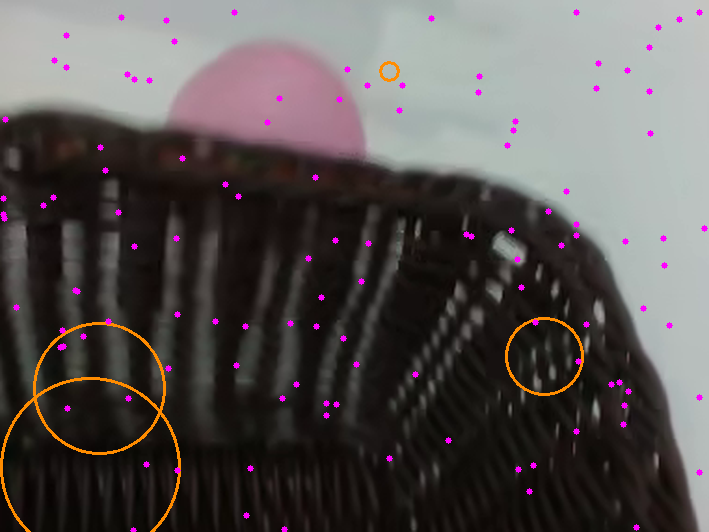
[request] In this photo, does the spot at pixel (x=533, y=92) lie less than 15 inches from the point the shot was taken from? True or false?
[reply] False.
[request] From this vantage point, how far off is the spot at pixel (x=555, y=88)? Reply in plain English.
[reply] By my estimate, the spot at pixel (x=555, y=88) is 21.1 inches from the camera.
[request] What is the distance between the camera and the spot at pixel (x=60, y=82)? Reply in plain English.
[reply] The depth at the spot at pixel (x=60, y=82) is 19.4 inches.
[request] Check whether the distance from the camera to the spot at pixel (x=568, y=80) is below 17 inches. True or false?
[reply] False.
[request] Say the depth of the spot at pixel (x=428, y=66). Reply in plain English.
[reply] The spot at pixel (x=428, y=66) has a depth from the camera of 21.0 inches.
